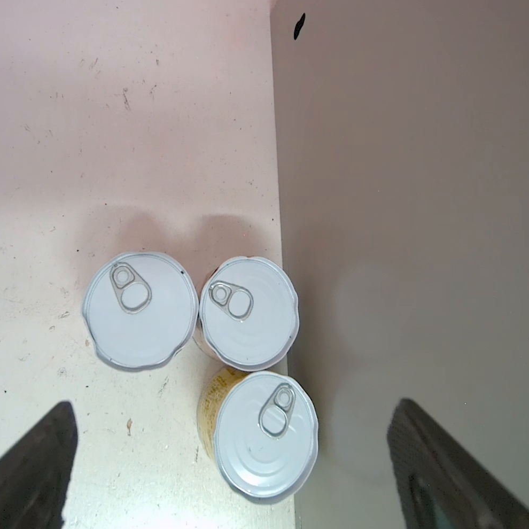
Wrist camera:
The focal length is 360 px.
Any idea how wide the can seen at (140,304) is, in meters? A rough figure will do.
0.07 meters

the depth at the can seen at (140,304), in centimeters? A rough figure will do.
24 centimeters

